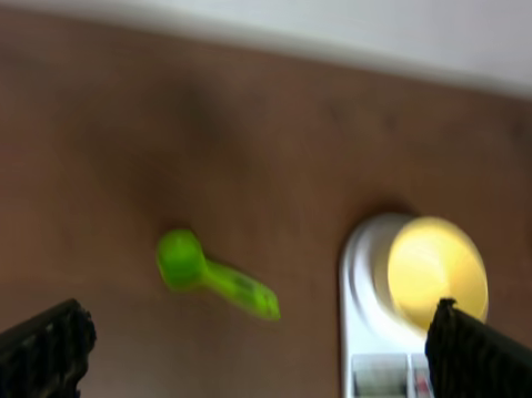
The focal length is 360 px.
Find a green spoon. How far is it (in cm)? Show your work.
Pixel: (188, 271)
Edges: (159, 243), (258, 317)
Span in the image = sqrt((258 - 159)^2 + (317 - 243)^2) = 124 px
True span ≈ 13.6 cm
Distance from the camera = focal length * true span / span in the image = 360 * 13.6 / 124 = 39.5 cm
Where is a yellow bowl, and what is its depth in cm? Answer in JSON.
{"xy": [434, 268], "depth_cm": 42.2}
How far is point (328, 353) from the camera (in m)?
0.403
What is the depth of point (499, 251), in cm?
51.2
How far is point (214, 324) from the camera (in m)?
0.384
